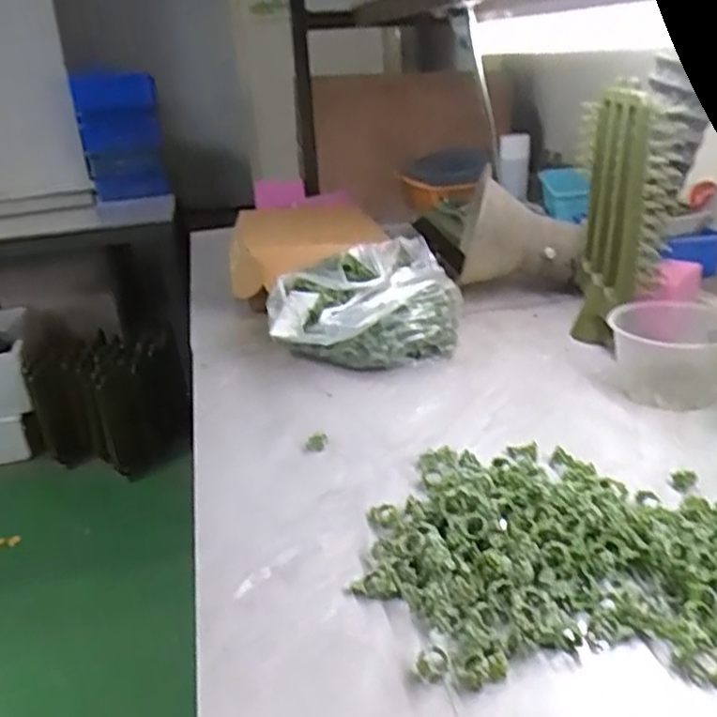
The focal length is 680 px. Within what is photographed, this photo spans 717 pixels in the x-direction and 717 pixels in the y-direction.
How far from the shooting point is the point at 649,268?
849 mm

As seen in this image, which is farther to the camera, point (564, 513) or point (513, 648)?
point (564, 513)

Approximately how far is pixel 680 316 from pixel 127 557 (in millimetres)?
1524

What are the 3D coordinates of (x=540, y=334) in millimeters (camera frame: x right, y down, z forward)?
(267, -35, 998)

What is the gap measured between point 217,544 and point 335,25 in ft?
4.108

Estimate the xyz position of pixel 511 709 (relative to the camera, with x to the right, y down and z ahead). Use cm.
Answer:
(9.8, 22.4, 43.3)

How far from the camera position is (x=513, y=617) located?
0.478 m

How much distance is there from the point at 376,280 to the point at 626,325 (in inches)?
12.50

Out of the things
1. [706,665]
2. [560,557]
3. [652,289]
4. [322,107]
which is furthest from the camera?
[322,107]

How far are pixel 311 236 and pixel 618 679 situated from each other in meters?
1.107

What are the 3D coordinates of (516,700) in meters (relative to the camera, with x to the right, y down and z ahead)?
(0.102, 0.222, 0.440)

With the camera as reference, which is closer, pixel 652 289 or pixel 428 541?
pixel 428 541

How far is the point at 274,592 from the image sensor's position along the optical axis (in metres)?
0.545

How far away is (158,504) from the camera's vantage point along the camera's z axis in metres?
1.876

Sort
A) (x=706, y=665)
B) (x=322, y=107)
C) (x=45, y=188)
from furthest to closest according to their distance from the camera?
(x=45, y=188), (x=322, y=107), (x=706, y=665)

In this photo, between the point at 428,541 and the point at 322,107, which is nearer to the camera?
the point at 428,541

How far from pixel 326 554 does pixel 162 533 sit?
1.383 metres

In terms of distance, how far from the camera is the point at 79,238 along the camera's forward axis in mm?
1924

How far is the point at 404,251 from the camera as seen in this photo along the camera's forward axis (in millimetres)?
1005

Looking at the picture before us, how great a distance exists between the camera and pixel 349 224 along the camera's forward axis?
1.440 m

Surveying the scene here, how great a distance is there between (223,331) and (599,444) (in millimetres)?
598

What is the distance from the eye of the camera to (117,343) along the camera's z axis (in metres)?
2.084

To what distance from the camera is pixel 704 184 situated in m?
1.175
